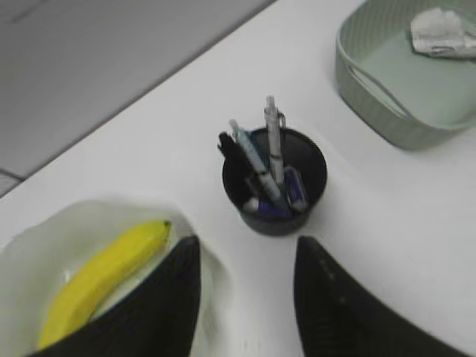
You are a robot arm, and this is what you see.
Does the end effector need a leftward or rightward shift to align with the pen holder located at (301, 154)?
right
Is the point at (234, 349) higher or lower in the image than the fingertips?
lower
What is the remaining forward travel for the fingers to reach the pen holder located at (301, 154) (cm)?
approx. 18.0 centimeters
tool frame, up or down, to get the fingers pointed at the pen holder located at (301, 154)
down
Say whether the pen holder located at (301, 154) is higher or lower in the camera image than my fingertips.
higher
